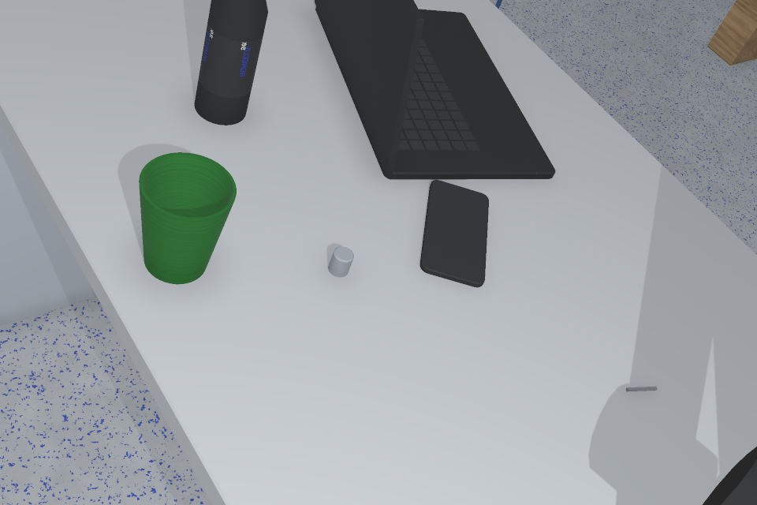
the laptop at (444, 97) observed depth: 115cm
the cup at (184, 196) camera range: 85cm
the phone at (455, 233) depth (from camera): 99cm
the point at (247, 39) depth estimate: 94cm
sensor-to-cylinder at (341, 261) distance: 89cm
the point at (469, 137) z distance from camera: 111cm
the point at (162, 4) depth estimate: 114cm
